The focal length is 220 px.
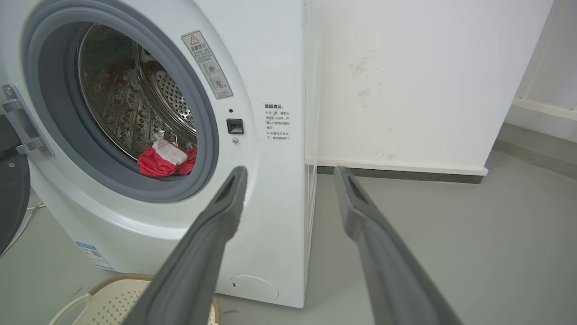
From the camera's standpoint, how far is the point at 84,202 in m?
0.462

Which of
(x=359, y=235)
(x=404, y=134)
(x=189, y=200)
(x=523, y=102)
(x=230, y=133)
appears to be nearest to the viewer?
(x=359, y=235)

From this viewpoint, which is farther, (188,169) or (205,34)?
(188,169)

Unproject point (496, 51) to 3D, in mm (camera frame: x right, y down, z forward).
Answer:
(649, -334, 653)

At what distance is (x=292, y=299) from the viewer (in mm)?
506

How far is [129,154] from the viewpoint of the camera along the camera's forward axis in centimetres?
50.6

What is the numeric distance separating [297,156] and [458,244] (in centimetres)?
68.7

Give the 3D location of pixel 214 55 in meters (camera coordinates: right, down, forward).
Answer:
(-0.088, -0.125, 0.265)

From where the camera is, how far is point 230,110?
301mm

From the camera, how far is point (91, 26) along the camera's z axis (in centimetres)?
35.1

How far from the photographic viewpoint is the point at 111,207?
1.550 ft

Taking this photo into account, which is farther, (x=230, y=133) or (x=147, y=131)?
(x=147, y=131)

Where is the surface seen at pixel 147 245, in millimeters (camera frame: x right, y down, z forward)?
(-315, 193, 490)

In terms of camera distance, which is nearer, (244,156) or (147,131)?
(244,156)

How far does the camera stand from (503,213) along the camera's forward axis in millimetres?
755

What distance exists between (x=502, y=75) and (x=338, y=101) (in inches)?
20.84

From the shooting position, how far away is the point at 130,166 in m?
0.487

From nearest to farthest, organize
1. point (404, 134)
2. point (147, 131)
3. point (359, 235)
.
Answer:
point (359, 235), point (147, 131), point (404, 134)

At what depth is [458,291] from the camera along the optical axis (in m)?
0.548

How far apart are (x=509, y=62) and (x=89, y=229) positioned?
4.149ft

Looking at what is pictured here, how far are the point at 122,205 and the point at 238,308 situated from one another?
1.215ft

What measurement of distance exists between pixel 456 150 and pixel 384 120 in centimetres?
30.6

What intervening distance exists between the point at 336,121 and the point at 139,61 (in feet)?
2.333
